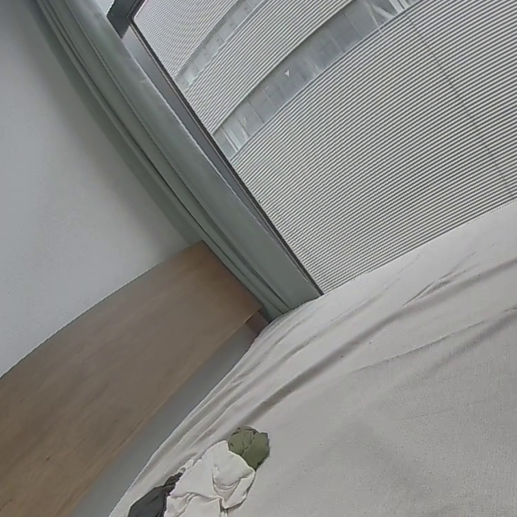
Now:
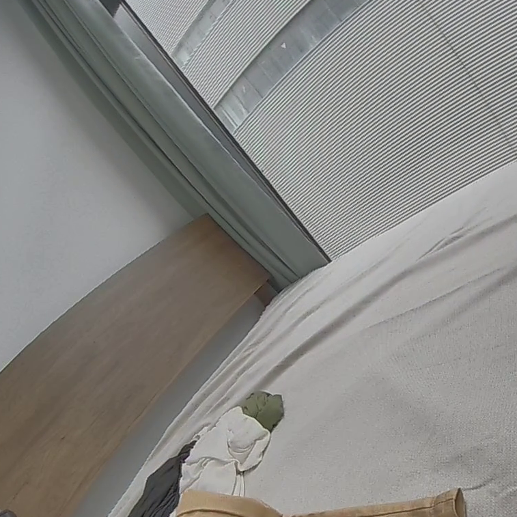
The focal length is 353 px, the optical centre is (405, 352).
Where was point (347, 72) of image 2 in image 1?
[345, 109]
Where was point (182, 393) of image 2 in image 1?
[169, 419]
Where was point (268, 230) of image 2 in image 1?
[262, 260]
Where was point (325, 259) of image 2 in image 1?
[317, 291]
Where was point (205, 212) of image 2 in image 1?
[200, 238]
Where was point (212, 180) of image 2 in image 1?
[208, 208]
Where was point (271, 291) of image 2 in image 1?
[262, 321]
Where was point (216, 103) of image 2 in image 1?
[218, 127]
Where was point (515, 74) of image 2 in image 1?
[508, 117]
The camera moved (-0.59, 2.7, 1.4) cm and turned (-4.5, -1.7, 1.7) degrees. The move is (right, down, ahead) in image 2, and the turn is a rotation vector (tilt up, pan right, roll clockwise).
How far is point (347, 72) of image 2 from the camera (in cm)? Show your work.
Same point in image 1: (345, 109)
Lens distortion: too large to triangulate
Depth ≈ 95.7 cm
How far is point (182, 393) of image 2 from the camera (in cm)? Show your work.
Same point in image 1: (169, 419)
Lens distortion: too large to triangulate
Depth ≈ 103.3 cm
